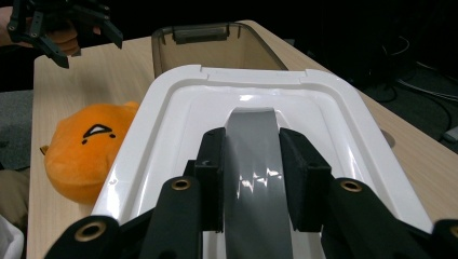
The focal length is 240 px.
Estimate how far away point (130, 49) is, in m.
0.591
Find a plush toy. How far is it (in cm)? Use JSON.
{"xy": [80, 152], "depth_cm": 23.2}
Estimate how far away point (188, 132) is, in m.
0.156
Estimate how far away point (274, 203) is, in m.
0.080
